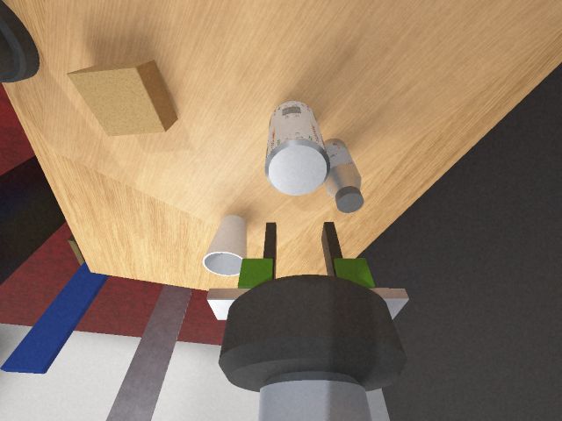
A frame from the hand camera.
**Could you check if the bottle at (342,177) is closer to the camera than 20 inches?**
yes

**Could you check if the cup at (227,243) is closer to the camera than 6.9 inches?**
no

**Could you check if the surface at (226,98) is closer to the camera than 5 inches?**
no

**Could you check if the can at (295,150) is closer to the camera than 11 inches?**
yes

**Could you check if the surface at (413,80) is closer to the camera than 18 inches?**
yes

